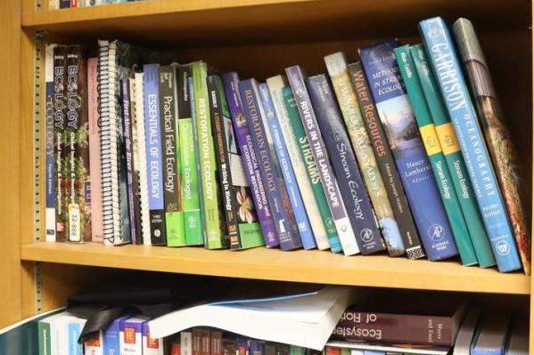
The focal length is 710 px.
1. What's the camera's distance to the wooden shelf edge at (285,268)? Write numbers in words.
Thirty inches
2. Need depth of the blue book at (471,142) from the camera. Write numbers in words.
Twenty-nine inches
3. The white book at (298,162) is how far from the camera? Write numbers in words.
Thirty-three inches
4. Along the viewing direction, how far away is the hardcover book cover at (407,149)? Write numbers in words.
Thirty-one inches
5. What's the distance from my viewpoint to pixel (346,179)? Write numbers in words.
Thirty-two inches
